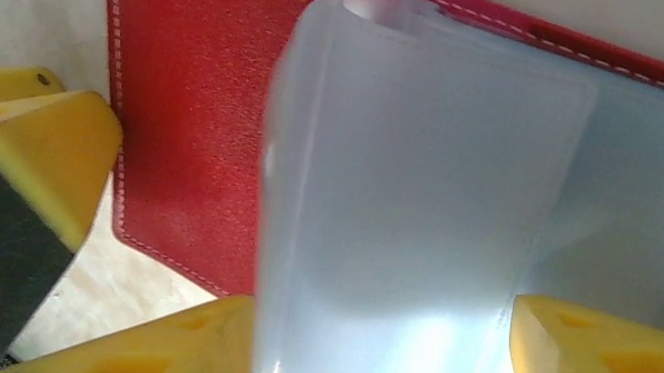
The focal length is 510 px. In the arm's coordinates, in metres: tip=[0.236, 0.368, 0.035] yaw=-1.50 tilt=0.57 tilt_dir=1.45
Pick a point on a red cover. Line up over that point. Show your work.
Red cover: pixel (200, 97)
Spot straight below the gripper: (406, 295)
Offset right in the image ≈ -0.064 m
Offset up in the image ≈ 0.029 m
Image right, in the arm's axes = (cos(yaw), sin(yaw)) = (cos(-1.50), sin(-1.50)) = (0.071, -0.997)
Image up, in the arm's axes = (-sin(yaw), cos(yaw)) = (0.997, 0.071)
Move = offset right × image right + offset up × image up = -0.064 × (0.071, -0.997) + 0.029 × (0.997, 0.071) = (0.024, 0.066) m
New position = tip + move = (0.236, 0.368) + (0.024, 0.066) = (0.260, 0.434) m
Length of the move = √(0.024² + 0.066²) = 0.070 m
Lined up before moving (within 0.02 m)? 0.070 ≥ 0.02, so no
